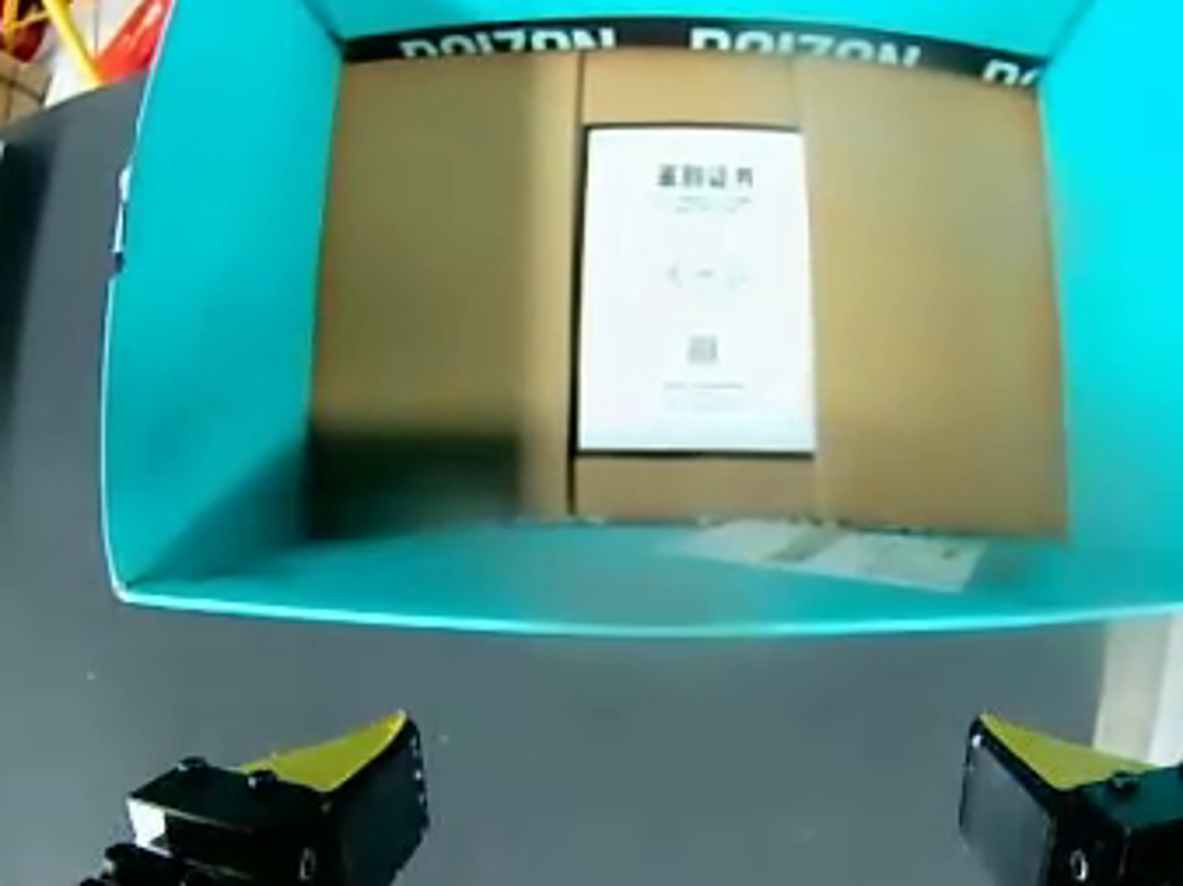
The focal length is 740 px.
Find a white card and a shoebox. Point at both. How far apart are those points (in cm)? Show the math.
White card: pixel (691, 236), depth: about 34.4 cm
Shoebox: pixel (771, 309), depth: about 34.5 cm
Offset across the image: about 5.3 cm
Depth offset = 34.5 - 34.4 = 0.1 cm
Total distance = sqrt(offset across the image^2 + depth offset^2) = sqrt(5.3^2 + 0.1^2) = 5.3 cm
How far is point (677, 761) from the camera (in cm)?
35.1
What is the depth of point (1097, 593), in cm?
21.3
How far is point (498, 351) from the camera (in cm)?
34.2
